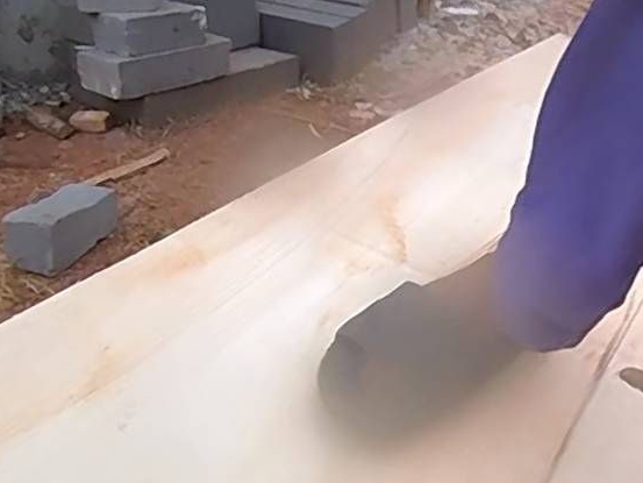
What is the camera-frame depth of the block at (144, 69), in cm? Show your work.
Edge pixels: (77, 75), (230, 62)
Actual span parallel to the image plane ≈ 42.0 cm
Span in pixels = √((230 - 77)² + (75 - 62)²) = 154 px
Focal length ≈ 680 px
Distance = focal length · actual span / span in pixels = 680 · 42.0 / 154 = 185.5 cm
